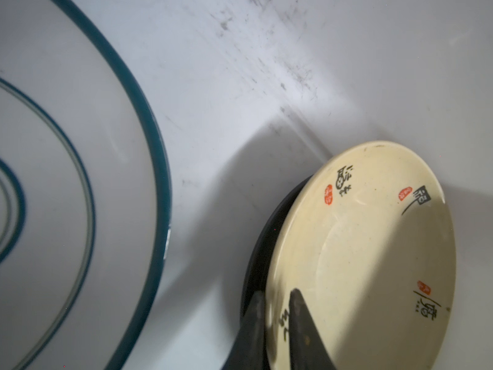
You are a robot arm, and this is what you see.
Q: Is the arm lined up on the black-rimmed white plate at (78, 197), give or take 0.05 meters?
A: No.
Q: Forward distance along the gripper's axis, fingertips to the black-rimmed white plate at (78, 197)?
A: Approx. 0.008 meters.
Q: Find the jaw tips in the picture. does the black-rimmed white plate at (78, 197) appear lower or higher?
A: Higher.
